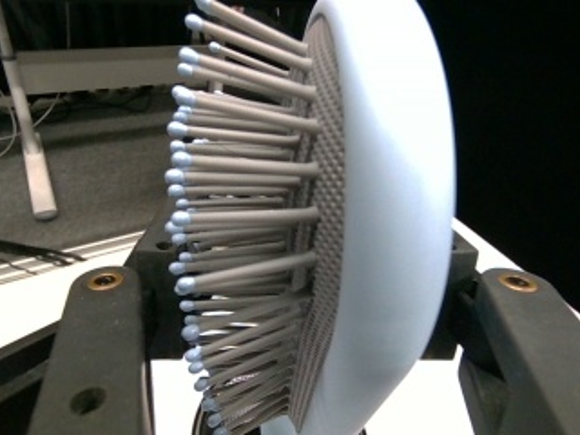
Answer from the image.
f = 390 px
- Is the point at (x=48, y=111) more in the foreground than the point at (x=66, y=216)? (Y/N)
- N
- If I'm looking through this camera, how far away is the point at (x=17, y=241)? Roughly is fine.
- Relative to the camera, the point at (x=17, y=241) sits at a depth of 4 feet.
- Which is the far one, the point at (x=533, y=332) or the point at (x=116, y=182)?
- Of the pair the point at (x=533, y=332) and the point at (x=116, y=182), the one farther out is the point at (x=116, y=182).
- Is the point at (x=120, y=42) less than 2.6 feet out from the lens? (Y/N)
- N
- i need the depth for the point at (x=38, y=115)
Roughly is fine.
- The scene depth at the point at (x=38, y=115) is 5 feet.
